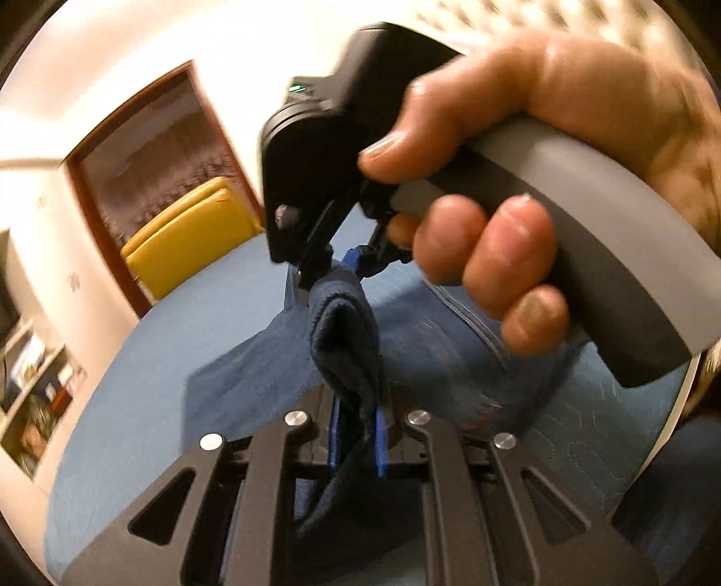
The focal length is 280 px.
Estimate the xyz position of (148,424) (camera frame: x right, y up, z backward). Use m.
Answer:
(-0.354, -0.212, -0.330)

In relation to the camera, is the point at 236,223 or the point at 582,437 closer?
the point at 582,437

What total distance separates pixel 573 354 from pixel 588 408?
2.16 inches

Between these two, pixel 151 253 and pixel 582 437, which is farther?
pixel 151 253

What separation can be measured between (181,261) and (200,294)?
0.78 meters

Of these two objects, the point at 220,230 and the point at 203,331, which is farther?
the point at 220,230

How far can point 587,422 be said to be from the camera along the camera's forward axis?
0.436 feet

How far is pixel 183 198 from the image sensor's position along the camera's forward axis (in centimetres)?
138.0

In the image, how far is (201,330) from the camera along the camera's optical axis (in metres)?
0.59

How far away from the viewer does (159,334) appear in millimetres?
744

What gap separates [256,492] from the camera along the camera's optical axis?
48 mm

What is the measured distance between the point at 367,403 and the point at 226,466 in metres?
0.05

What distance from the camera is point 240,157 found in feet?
6.56

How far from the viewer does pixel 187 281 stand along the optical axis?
1.40 metres

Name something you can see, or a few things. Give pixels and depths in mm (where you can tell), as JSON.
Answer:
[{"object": "yellow chair", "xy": [189, 238], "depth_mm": 1443}, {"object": "pants", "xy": [347, 352]}]

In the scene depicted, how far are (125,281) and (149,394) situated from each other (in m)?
2.63

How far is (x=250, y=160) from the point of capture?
6.591ft

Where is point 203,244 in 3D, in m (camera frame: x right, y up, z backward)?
(-0.969, 0.323, -1.505)
